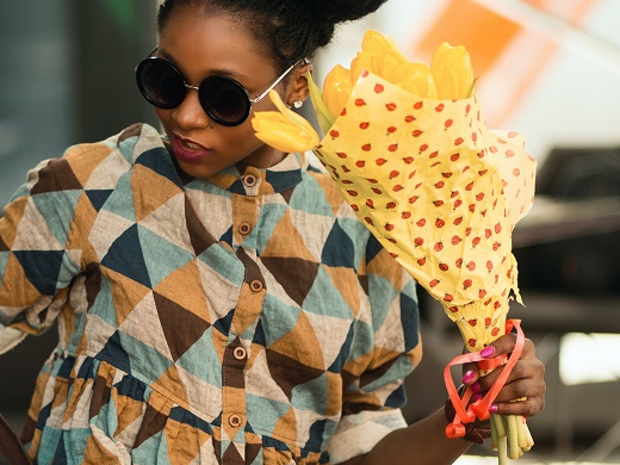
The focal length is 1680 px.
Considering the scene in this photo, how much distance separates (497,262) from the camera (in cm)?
189

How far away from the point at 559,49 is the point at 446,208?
6.76 metres

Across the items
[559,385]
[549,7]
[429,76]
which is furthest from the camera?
[549,7]

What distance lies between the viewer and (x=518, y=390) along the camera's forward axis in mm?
1860

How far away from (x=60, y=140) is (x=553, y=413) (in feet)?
7.50

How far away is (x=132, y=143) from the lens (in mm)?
2095

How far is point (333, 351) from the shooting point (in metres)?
2.05

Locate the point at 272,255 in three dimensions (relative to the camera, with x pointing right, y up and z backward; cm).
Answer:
(-5, -3, -205)

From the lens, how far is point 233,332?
2.01 meters

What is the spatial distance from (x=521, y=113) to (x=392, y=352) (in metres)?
6.67

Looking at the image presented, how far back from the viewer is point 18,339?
2147 millimetres

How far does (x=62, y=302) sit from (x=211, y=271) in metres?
0.21

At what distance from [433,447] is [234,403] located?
0.25m

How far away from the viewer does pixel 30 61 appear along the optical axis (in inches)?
264

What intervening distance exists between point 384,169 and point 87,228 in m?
0.42

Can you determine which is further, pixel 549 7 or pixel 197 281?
pixel 549 7

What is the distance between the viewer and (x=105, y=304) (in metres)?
2.02

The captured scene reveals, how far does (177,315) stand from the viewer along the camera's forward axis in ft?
6.54

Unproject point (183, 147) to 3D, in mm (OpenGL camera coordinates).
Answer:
(-149, 101, -1977)

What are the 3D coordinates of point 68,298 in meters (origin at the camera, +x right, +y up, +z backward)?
(-0.30, -0.08, -2.10)

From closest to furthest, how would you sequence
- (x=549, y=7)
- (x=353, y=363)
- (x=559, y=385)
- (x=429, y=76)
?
(x=429, y=76) < (x=353, y=363) < (x=559, y=385) < (x=549, y=7)

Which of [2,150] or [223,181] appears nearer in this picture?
[223,181]
